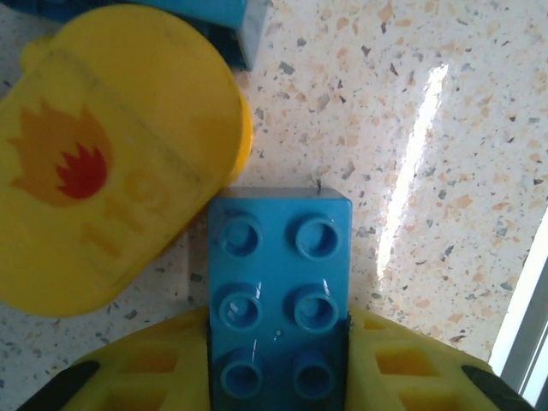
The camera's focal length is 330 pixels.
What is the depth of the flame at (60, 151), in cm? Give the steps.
True size ~ 1.7 cm
Opposite edges: (60, 111), (60, 206)
Apparent size = 206 - 111 = 95 px
Depth = focal length * true size / apparent size = 330 * 1.7 / 95 = 5.9 cm
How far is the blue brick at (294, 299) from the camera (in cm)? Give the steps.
True size ~ 3.0 cm
Opposite edges: (210, 299), (347, 299)
Apparent size = 347 - 210 = 137 px
Depth = focal length * true size / apparent size = 330 * 3.0 / 137 = 7.2 cm
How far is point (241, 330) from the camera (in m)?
0.071
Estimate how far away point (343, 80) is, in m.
0.086
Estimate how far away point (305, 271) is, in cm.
7.2
